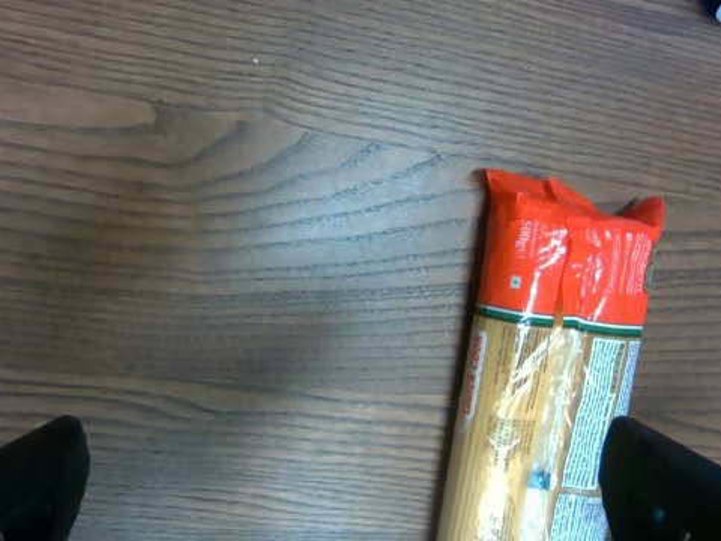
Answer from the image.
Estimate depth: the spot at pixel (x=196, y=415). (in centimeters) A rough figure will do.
22 cm
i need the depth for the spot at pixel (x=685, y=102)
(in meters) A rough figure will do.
0.27 m
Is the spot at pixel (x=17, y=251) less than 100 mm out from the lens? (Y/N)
N
